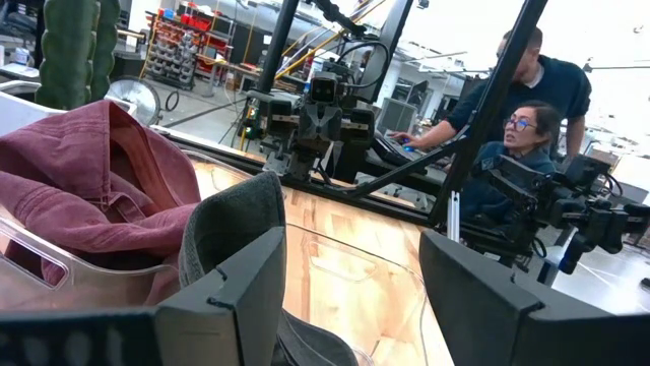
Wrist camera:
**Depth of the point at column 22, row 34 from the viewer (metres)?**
The point at column 22, row 34 sits about 3.425 m away.

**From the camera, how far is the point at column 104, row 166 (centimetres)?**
Maybe 29.8 cm.

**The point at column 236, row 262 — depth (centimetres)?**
I'd say 7.8 cm.

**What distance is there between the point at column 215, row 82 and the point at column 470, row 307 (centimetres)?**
Somewhere around 472.3 cm.

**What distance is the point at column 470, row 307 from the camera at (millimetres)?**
The camera is 76 mm from the point at column 470, row 307.

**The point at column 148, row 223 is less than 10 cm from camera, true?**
No.

